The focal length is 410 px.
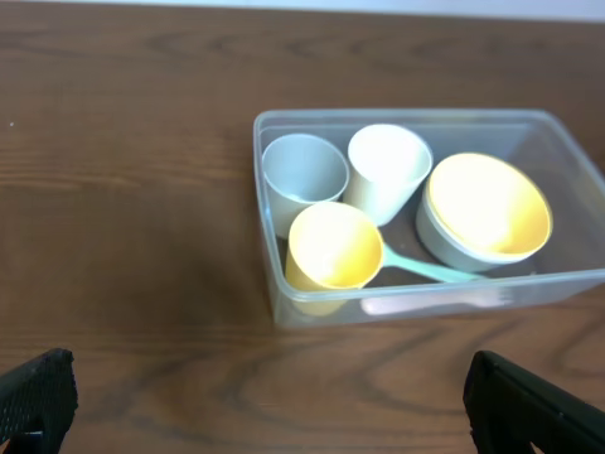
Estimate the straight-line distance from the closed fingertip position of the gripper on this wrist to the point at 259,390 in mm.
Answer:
263

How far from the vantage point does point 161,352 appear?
335 millimetres

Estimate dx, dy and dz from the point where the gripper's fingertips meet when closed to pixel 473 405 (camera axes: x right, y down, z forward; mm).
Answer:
(48, 7, 2)

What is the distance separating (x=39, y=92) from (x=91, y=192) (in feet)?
0.553

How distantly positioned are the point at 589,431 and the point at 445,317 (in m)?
0.358

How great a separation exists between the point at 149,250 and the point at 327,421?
0.221m

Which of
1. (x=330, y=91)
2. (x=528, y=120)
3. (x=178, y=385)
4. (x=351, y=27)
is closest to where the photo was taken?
(x=178, y=385)

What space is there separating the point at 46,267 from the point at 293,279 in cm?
22.9

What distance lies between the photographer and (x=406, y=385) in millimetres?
362

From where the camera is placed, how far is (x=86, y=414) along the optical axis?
0.300 meters

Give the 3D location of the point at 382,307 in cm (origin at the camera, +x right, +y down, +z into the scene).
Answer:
(6.6, 6.7, 34.9)

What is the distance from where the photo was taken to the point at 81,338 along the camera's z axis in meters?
0.328

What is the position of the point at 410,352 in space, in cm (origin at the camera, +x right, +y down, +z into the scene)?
(9.6, 11.3, 37.9)

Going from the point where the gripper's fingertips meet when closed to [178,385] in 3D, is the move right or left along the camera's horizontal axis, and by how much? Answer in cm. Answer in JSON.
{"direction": "left", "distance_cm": 9.2}

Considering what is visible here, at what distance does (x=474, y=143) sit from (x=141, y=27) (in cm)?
46.5

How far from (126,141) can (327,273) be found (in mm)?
275

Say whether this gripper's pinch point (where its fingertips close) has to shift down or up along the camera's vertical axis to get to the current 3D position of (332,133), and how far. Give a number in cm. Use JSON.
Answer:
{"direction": "up", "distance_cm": 12.4}

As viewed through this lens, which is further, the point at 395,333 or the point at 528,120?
the point at 528,120

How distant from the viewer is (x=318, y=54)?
59.3cm

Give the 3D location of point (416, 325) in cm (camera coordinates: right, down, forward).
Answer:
(10.6, 9.3, 39.4)

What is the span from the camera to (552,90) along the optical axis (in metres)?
0.644

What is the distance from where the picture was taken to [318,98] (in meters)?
0.540

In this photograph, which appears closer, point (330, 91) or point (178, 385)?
point (178, 385)

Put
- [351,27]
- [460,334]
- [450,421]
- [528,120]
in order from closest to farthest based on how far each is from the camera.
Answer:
[450,421] < [460,334] < [528,120] < [351,27]

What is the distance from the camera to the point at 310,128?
1.278 ft

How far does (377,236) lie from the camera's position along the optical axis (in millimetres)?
331

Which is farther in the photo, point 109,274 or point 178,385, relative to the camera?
point 109,274
